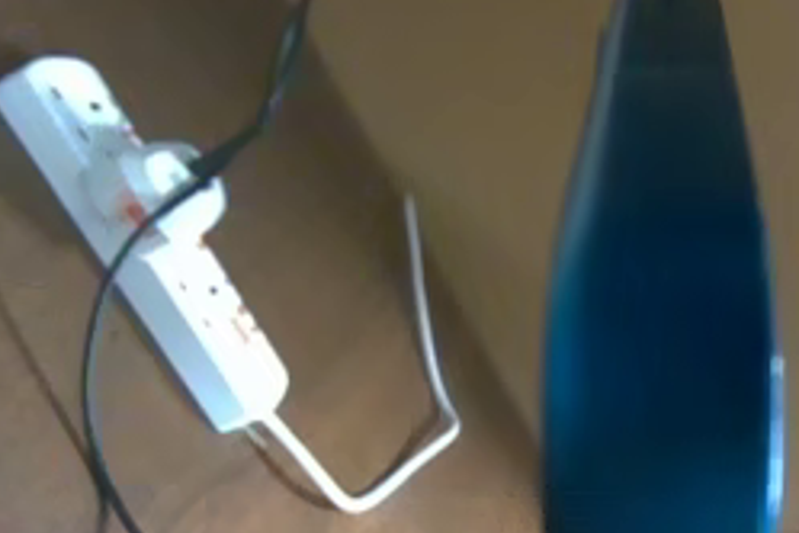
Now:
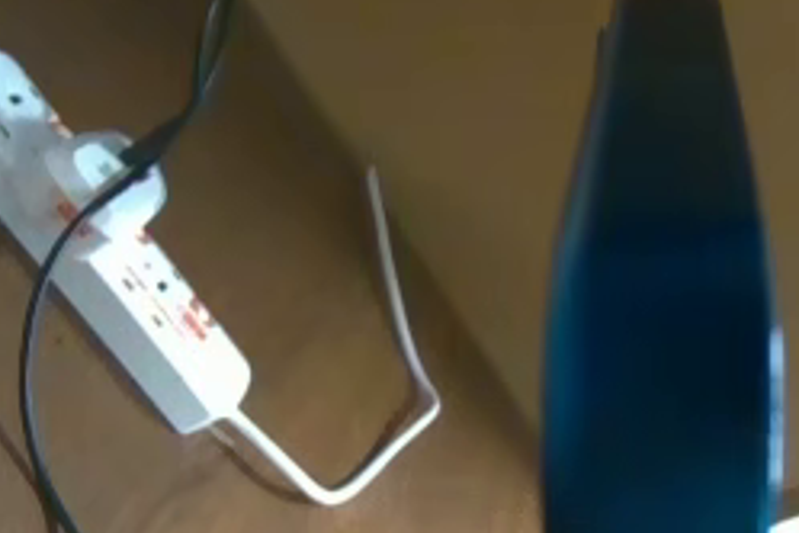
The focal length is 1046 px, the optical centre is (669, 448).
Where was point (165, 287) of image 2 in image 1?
[215, 291]
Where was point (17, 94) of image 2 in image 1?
[97, 102]
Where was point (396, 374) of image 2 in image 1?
[419, 393]
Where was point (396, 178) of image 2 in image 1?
[432, 208]
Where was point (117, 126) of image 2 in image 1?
[186, 138]
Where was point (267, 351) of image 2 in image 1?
[304, 362]
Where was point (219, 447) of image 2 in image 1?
[253, 448]
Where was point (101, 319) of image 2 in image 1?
[154, 317]
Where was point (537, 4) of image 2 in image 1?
[581, 54]
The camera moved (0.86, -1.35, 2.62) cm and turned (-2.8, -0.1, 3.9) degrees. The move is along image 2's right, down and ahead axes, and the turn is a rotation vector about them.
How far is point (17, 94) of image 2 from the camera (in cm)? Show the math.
Same point in image 1: (97, 102)
Lens distortion: too large to triangulate
Estimated depth ≈ 50.5 cm
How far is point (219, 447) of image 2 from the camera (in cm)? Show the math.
Same point in image 1: (253, 448)
Lens distortion: small
Without the rotation = (253, 448) rotated by (2.8, 0.1, -3.9) degrees = (254, 425)
Shift in x = 254 - 219 = 35 px
Pixels from centre = 254 - 669 = -415 px
Depth = (focal length × move right - pixels from centre × move ahead) / shift = (1046 × 0.86 - (-415) × 2.62) / 35 = (899.56 - (-1087.3)) / 35 = 1986.86 / 35 = 56.8 cm
